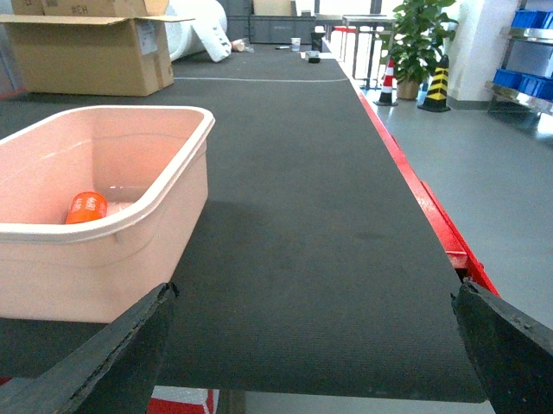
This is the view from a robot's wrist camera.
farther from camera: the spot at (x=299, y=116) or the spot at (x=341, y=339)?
spot at (x=299, y=116)
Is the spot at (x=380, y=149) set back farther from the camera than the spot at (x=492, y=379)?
yes
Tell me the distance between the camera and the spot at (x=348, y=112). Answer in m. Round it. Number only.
1.07
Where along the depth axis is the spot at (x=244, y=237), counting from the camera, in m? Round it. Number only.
0.50
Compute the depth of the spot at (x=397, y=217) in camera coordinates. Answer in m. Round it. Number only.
0.55
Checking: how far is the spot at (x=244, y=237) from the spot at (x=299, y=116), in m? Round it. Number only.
0.63
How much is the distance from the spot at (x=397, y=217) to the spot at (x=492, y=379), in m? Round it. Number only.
0.48
